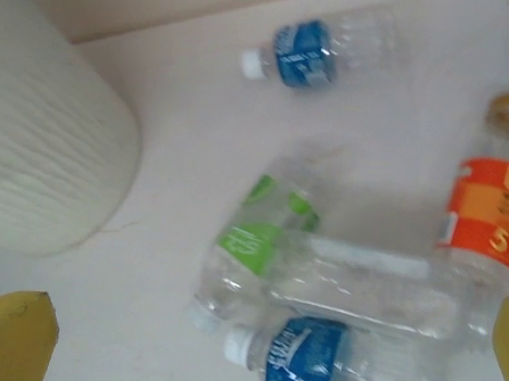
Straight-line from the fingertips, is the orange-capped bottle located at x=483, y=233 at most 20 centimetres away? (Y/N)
N.
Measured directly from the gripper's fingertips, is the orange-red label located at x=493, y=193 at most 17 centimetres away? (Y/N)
N.
